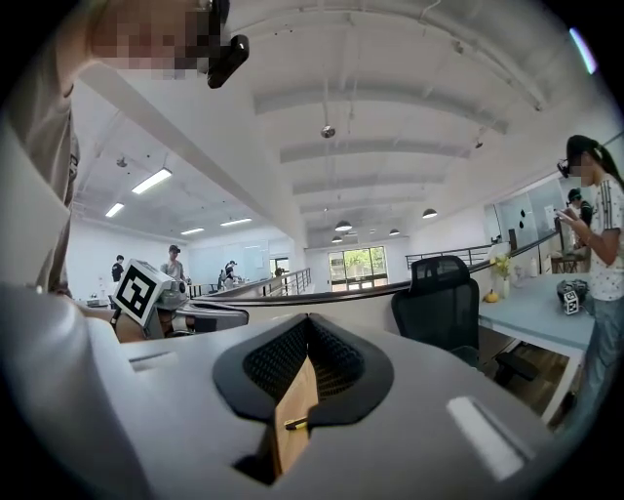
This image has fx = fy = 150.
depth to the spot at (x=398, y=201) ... 553 cm
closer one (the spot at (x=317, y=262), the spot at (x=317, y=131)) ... the spot at (x=317, y=131)
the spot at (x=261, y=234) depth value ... 587 cm
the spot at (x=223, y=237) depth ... 591 cm
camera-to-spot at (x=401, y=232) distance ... 651 cm
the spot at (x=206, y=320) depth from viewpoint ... 16 cm
